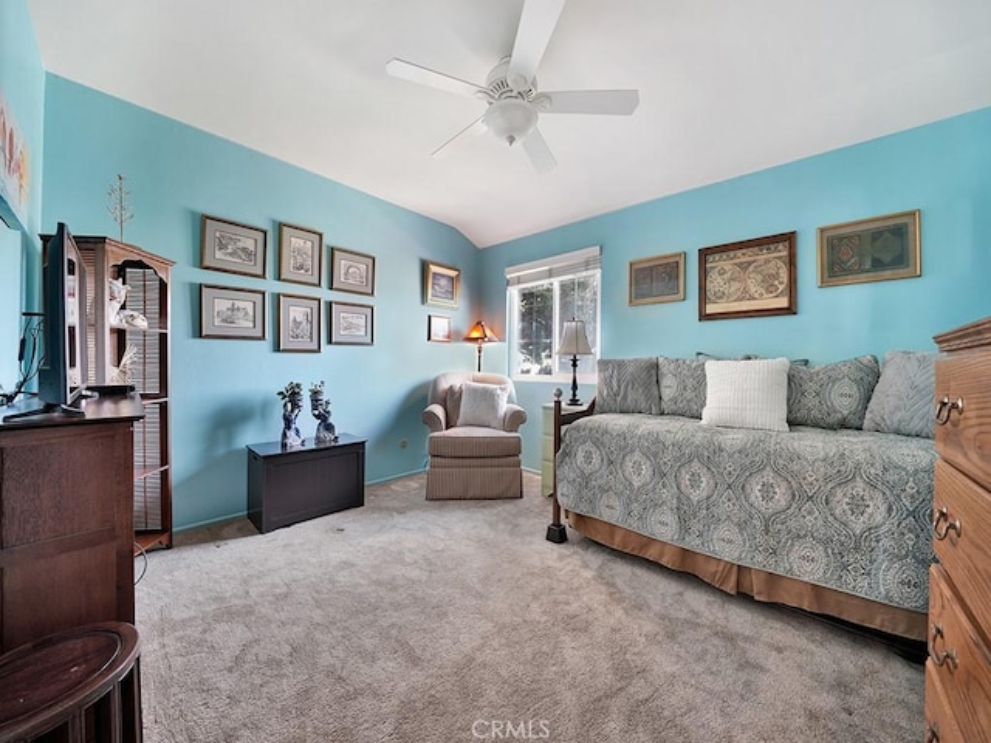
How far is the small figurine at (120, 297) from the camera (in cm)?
206.4
